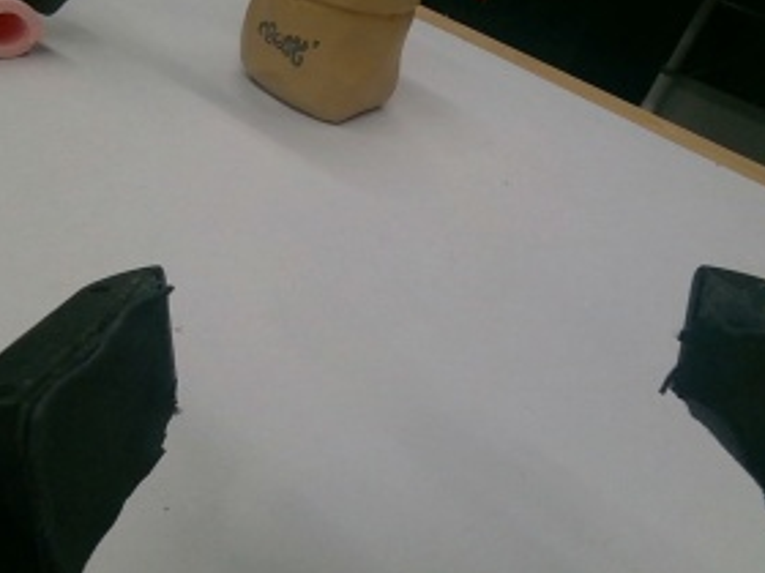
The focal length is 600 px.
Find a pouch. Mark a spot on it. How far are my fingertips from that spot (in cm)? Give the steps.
Where the fingertips would meet: at (422, 288), depth ≈ 11.2 cm
Pouch: at (329, 31), depth ≈ 27.4 cm
Forward = object depth − fingertip depth = 27.4 − 11.2 = 16.2 cm
Right of the fingertips ≈ -3.0 cm
Down from the fingertips ≈ -10.9 cm
Total distance = √(forward² + right² + down²) = √(16.2² + (-3.0)² + (-10.9)²) = 19.8 cm
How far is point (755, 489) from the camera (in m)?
0.18
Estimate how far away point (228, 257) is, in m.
0.21
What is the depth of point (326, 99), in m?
0.29
